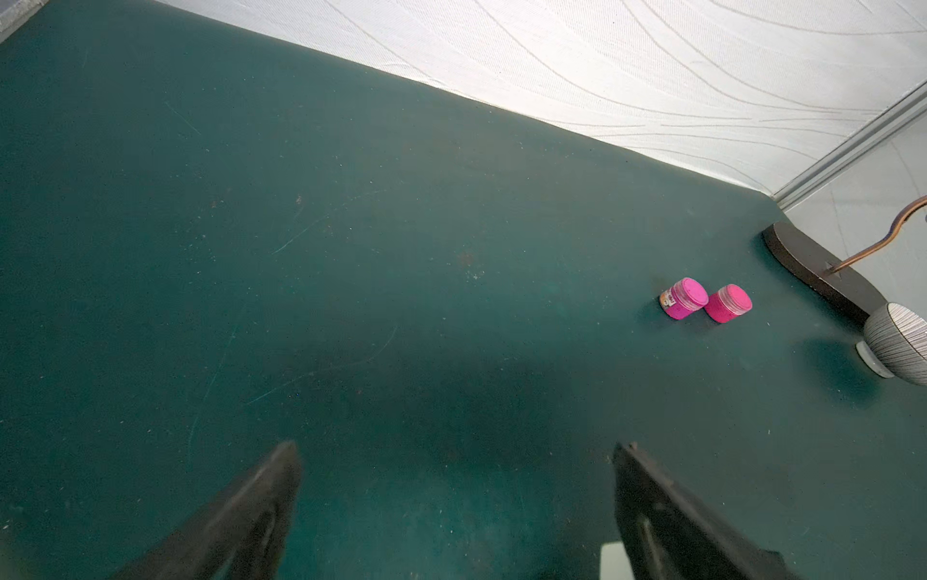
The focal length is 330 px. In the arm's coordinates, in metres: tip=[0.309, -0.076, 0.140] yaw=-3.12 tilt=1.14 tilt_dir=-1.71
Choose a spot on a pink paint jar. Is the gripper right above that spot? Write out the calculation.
Pink paint jar: at (683, 298)
Spot straight below the gripper: (389, 502)
Offset right in the image ≈ 0.289 m
Offset up in the image ≈ 0.177 m
Image right, in the arm's axes = (cos(yaw), sin(yaw)) = (cos(-3.12), sin(-3.12)) = (-1.000, -0.022)
Image up, in the arm's axes = (-sin(yaw), cos(yaw)) = (0.022, -1.000)
Move = offset right · image right + offset up · image up = 0.289 · (-1.000, -0.022) + 0.177 · (0.022, -1.000) = (-0.285, -0.183) m
New position = tip + move = (0.309, -0.076) + (-0.285, -0.183) = (0.024, -0.259) m
Length of the move = √((-0.285)² + (-0.183)²) = 0.339 m
Lined up (within 0.02 m)? 0.339 ≥ 0.02, so no
